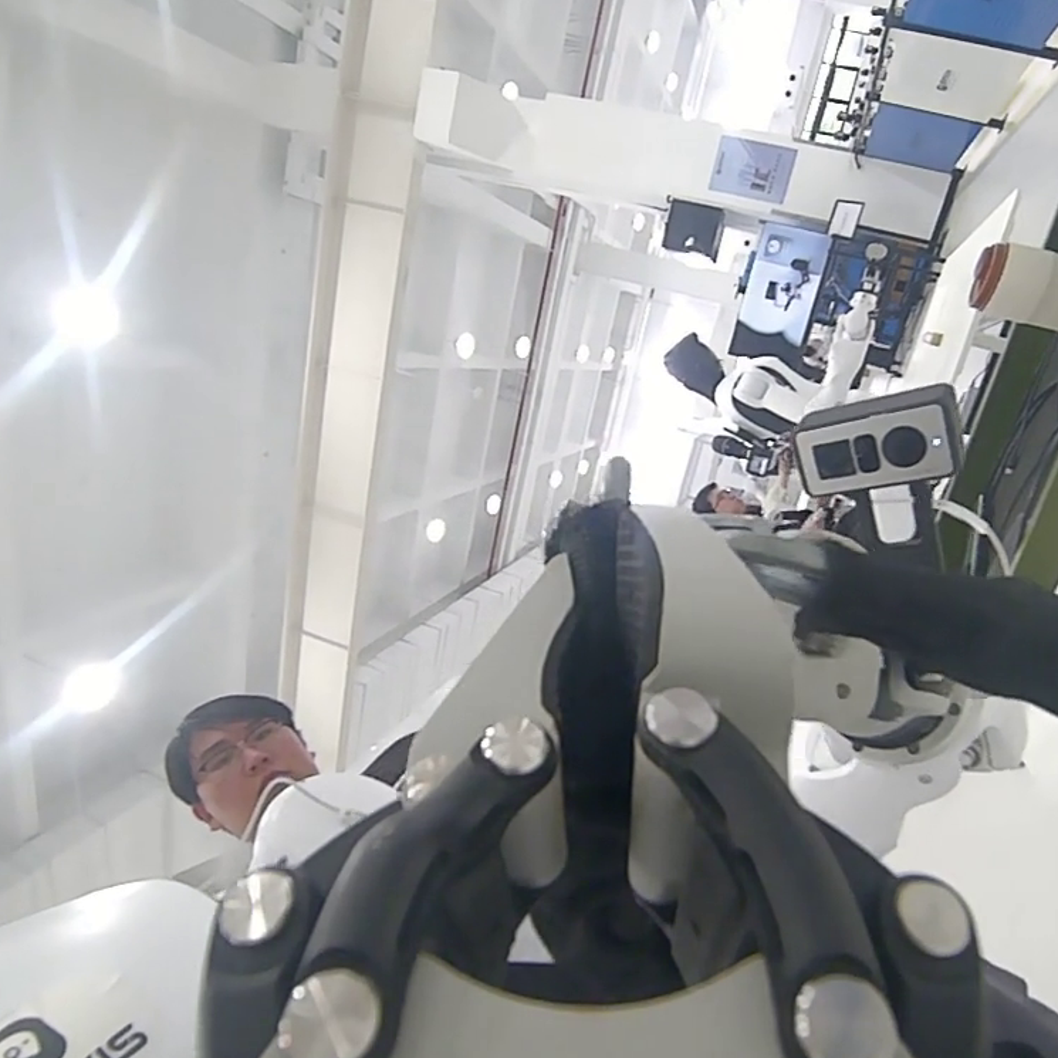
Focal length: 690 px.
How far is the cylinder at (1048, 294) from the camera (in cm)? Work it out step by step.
Actual span ≈ 7.5 cm
Opposite edges: (1043, 326), (1057, 253)
Apparent span = sqrt((1057 - 1043)^2 + (326 - 253)^2) = 74 px
Distance = focal length * actual span / apparent span = 690 * 7.5 / 74 = 69.9 cm
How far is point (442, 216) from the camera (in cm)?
494.0
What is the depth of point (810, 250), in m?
5.150
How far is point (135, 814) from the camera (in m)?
4.019
